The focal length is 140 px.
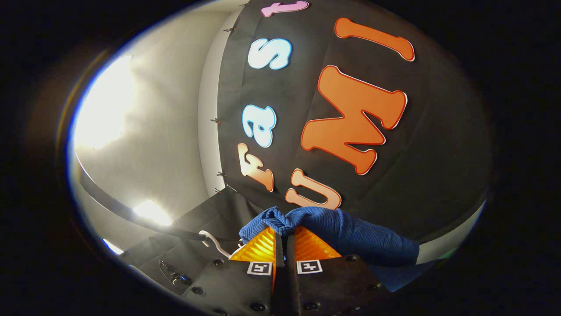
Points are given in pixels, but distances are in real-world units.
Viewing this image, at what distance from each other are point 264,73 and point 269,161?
0.534m

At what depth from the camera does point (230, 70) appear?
2.064ft

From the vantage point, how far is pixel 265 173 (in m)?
0.872

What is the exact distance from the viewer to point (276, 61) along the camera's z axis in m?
0.454

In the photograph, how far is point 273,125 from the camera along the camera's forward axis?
0.656 meters

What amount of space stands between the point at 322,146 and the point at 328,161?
80mm

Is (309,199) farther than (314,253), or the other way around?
(309,199)

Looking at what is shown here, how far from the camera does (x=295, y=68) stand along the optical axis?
0.436 m

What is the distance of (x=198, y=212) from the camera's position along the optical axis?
975 mm

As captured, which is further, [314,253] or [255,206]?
[255,206]

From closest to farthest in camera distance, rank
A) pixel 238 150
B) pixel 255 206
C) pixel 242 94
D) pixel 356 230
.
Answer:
pixel 356 230, pixel 242 94, pixel 238 150, pixel 255 206

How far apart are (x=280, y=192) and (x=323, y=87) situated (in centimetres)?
70.8

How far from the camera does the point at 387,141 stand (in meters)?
0.383

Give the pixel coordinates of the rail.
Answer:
(132, 213)

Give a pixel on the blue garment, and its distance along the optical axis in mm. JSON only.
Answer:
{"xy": [350, 234], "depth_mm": 129}

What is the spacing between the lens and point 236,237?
0.862m

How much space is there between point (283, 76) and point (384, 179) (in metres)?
0.629

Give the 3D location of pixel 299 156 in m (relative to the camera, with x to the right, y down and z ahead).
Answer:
(0.083, -0.023, 0.653)

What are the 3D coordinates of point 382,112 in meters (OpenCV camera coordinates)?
(0.333, -0.182, 0.347)
